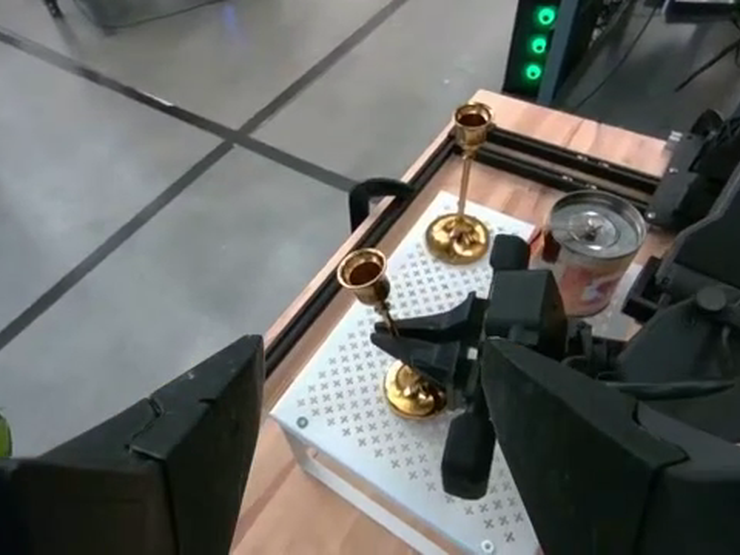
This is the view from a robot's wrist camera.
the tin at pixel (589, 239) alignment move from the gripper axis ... Right 20 cm and down 5 cm.
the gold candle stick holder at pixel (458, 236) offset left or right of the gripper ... Right 12 cm.
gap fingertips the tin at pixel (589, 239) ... 37 cm.
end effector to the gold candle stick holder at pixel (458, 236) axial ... 41 cm.
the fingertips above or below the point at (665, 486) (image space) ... Above.
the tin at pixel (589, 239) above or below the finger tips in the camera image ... Above.
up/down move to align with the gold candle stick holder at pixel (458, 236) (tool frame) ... Down 8 cm.
